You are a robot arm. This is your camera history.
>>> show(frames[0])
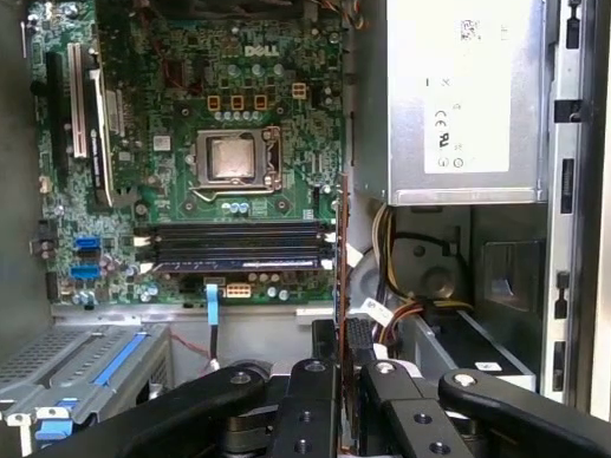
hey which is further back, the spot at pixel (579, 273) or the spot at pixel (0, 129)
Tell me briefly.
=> The spot at pixel (0, 129), by depth.
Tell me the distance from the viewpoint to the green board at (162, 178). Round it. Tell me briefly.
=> Close to 37 cm.
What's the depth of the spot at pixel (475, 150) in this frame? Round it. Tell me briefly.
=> Maybe 23 cm.
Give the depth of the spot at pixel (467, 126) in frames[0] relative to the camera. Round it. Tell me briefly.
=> Looks like 23 cm.
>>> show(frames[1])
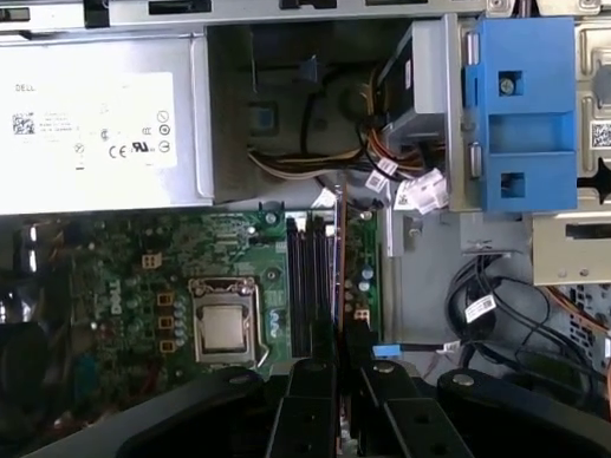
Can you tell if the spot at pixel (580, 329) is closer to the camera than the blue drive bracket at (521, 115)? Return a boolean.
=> false
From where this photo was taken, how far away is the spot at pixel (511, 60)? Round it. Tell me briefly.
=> That's 19 cm.
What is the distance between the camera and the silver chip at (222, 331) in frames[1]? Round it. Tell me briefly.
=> Looks like 36 cm.
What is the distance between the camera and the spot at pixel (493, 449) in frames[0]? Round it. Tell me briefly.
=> 10 cm from the camera.
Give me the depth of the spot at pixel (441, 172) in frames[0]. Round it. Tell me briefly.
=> Close to 23 cm.
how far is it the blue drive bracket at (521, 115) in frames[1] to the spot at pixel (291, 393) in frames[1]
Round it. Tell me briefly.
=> It's about 16 cm.
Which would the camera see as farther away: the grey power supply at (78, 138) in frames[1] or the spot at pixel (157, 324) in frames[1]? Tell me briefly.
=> The spot at pixel (157, 324) in frames[1] is deeper.
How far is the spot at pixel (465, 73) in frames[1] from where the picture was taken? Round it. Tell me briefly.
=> The camera is 20 cm from the spot at pixel (465, 73) in frames[1].
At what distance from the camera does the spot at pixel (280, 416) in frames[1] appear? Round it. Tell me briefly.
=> Its depth is about 9 cm.
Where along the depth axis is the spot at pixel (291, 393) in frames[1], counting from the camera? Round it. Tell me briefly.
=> 10 cm, roughly.
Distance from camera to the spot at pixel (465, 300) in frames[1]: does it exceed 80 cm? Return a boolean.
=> false
